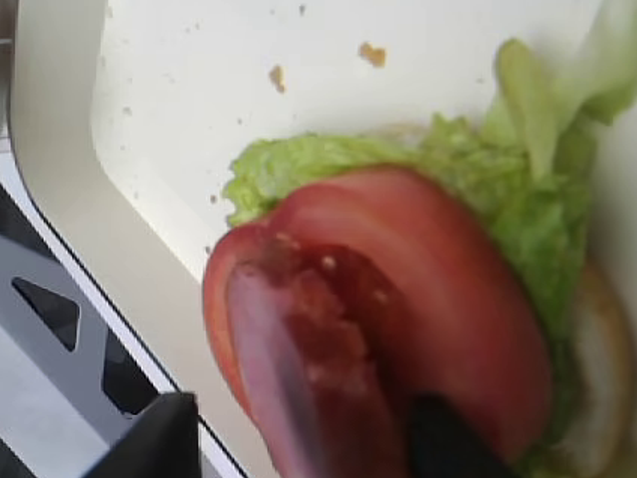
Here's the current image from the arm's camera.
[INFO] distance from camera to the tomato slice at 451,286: 4.6 inches
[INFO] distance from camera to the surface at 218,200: 8.5 inches
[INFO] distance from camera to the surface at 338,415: 4.2 inches
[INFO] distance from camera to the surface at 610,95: 4.9 inches
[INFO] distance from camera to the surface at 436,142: 5.4 inches
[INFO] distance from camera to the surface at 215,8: 7.6 inches
